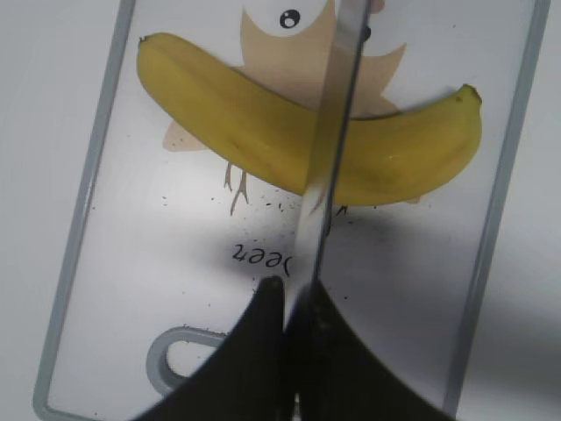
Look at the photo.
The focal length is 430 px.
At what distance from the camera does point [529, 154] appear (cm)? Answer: About 22.9cm.
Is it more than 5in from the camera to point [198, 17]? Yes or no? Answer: Yes.
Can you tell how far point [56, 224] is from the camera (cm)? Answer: About 23.3cm.
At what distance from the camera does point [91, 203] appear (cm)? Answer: About 22.9cm.
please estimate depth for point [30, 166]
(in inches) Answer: About 9.1in.
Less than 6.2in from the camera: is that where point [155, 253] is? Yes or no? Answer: No.
